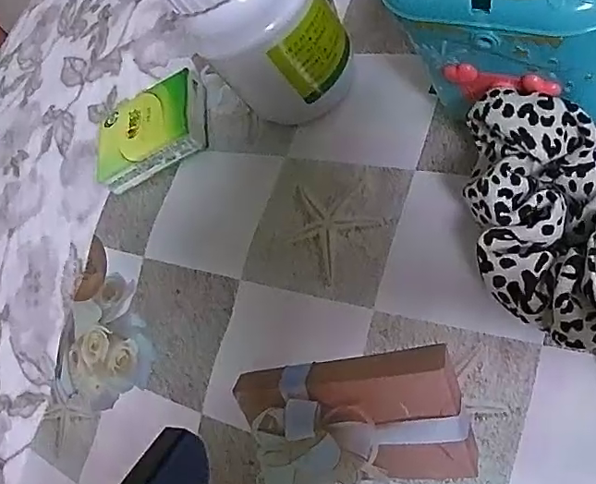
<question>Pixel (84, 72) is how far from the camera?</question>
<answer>39.8 cm</answer>
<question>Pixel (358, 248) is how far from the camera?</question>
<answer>23.2 cm</answer>
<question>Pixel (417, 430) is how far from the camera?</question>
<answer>19.4 cm</answer>
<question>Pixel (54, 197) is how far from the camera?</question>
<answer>35.7 cm</answer>
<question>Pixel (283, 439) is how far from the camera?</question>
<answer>21.8 cm</answer>
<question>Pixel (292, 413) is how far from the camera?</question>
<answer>22.0 cm</answer>
